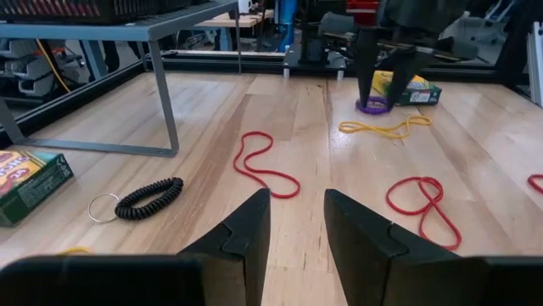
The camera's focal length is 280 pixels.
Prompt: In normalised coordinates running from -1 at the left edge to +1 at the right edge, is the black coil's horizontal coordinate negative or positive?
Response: negative

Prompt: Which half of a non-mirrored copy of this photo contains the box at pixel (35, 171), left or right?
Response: left

